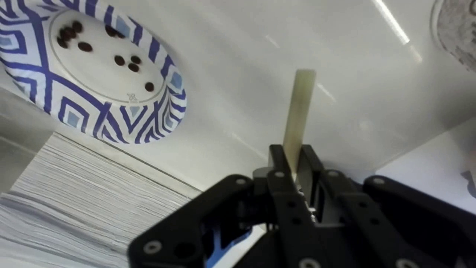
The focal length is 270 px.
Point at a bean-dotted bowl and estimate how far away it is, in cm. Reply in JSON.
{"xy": [122, 119], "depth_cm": 28.3}
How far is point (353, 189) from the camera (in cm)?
11.5
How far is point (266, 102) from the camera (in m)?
0.264
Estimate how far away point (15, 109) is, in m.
0.321
